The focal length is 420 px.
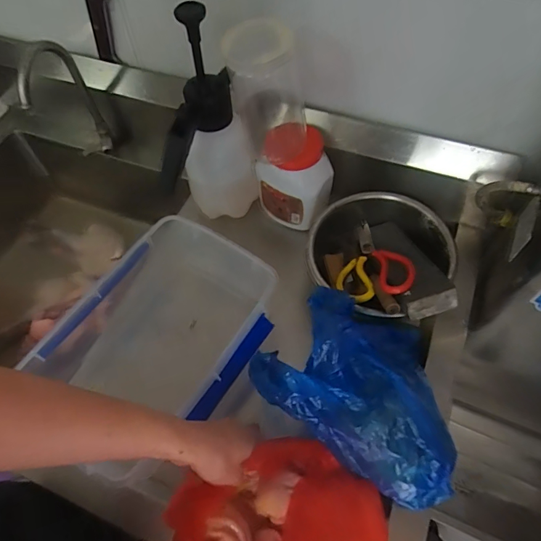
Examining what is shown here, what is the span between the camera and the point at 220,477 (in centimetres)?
46.4

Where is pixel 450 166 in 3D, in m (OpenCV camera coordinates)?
(0.313, -0.181, 0.737)

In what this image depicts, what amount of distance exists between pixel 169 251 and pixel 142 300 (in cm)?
11.1

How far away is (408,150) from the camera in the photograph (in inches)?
29.14

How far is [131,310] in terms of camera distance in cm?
77.8

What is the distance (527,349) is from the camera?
0.893 m

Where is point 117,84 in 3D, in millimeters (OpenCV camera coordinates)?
(-307, -373, 850)

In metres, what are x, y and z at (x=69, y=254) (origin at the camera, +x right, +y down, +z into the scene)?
(-0.498, -0.040, 1.051)

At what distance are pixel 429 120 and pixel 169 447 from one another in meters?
0.648

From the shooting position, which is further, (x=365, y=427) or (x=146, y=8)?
(x=146, y=8)

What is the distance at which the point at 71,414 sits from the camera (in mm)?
371

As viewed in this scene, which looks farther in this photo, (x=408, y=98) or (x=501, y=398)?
(x=501, y=398)

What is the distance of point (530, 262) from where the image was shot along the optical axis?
0.561 metres

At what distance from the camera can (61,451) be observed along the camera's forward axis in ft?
1.230

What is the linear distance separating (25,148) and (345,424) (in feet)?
3.373

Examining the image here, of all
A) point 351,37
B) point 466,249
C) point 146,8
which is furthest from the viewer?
point 146,8

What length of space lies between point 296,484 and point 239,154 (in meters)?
0.510

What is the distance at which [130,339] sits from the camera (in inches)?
30.64

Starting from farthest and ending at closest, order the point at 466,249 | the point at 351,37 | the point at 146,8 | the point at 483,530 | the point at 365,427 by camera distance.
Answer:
the point at 483,530 → the point at 146,8 → the point at 466,249 → the point at 351,37 → the point at 365,427

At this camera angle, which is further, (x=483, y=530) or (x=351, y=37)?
(x=483, y=530)

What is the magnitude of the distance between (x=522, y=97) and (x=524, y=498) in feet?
3.002

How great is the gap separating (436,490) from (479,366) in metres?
0.503

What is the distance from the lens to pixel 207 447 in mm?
451
